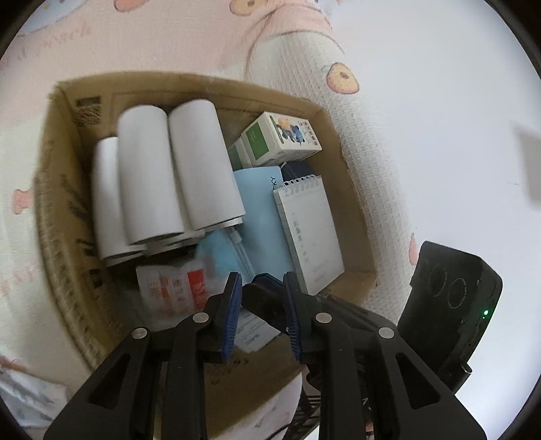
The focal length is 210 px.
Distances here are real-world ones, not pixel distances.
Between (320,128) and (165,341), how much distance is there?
22.3 centimetres

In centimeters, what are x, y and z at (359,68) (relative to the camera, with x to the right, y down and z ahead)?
(11.4, -19.3, 18.2)

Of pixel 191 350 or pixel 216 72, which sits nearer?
pixel 191 350

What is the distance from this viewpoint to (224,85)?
124 mm

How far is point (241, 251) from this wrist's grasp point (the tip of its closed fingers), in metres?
0.042

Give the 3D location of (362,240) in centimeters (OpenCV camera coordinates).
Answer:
(10.0, 1.5, 20.2)

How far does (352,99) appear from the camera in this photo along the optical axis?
19.2 centimetres

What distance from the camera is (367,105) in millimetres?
186

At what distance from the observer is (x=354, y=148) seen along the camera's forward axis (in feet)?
0.625

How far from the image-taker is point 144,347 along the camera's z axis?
0.212 ft

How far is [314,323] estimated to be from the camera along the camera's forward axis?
8.2cm

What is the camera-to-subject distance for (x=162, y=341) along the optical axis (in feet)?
0.241

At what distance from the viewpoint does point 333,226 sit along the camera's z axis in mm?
202

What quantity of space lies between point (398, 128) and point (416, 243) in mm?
134

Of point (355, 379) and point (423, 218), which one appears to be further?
point (423, 218)

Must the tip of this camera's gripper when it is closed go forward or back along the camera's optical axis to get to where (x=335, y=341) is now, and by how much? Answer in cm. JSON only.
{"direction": "back", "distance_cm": 6.1}

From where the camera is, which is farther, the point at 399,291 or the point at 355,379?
the point at 399,291

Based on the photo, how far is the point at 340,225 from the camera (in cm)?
21.0

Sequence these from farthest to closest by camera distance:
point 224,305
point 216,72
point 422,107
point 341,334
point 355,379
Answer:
point 216,72
point 422,107
point 224,305
point 341,334
point 355,379

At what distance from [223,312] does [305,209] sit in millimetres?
120

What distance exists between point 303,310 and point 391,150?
19.1 centimetres

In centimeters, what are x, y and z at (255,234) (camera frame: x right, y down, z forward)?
(-1.0, 0.7, 16.7)

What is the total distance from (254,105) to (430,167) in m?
0.219

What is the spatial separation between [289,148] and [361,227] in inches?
4.28

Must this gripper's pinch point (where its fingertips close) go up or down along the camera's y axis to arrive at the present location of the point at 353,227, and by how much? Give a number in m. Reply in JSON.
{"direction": "up", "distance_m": 0.033}

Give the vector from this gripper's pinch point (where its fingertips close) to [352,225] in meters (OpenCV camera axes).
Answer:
(0.089, -0.035, 0.073)

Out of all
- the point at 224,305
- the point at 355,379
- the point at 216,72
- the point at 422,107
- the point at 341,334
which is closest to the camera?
the point at 355,379
